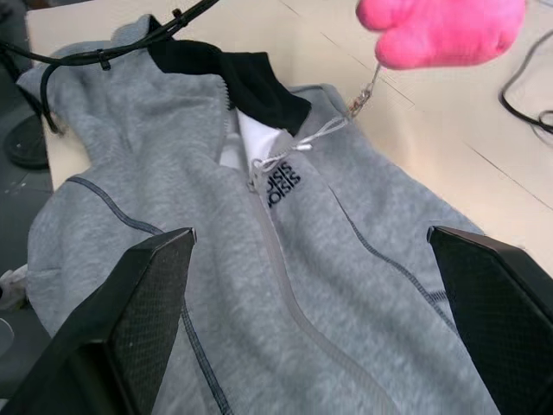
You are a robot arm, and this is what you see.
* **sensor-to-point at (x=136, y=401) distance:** 2.4in.
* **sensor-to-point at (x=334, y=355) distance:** 7.8in.
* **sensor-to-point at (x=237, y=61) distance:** 13.0in.
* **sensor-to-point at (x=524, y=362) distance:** 2.5in.
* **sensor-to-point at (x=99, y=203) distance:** 9.7in.
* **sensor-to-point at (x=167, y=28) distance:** 13.7in.
